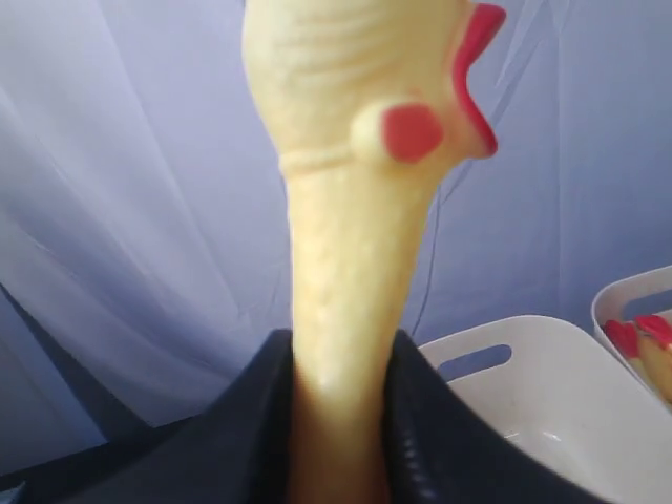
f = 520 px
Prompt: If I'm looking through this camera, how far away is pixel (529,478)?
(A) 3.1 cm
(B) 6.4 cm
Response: B

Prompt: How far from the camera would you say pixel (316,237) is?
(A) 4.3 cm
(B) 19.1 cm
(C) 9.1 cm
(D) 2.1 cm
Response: C

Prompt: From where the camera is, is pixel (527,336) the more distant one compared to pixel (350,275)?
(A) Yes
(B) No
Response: A

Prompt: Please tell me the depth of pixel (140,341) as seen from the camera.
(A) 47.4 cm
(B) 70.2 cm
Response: B

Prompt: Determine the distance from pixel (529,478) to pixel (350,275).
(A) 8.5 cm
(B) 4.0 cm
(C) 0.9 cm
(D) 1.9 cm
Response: B

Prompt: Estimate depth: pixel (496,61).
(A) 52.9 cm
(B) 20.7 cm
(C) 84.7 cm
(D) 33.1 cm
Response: A

